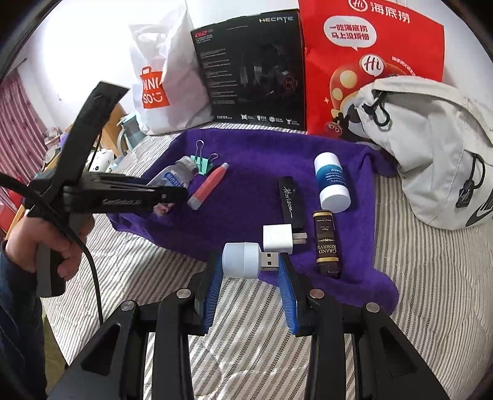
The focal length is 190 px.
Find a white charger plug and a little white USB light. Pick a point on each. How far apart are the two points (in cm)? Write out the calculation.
White charger plug: at (277, 237), depth ≈ 17.9 cm
Little white USB light: at (243, 259), depth ≈ 10.7 cm
Difference in the image plane ≈ 3.0 cm
Depth difference = 17.9 − 10.7 = 7.2 cm
Total distance = √(difference in the image plane² + depth difference²) = √(3.0² + 7.2²) = 7.8 cm
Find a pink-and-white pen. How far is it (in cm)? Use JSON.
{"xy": [207, 186], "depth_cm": 25.9}
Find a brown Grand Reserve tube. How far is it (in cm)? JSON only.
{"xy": [326, 243], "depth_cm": 18.2}
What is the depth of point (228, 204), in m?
0.25
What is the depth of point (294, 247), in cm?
19.7
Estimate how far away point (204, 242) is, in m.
0.18
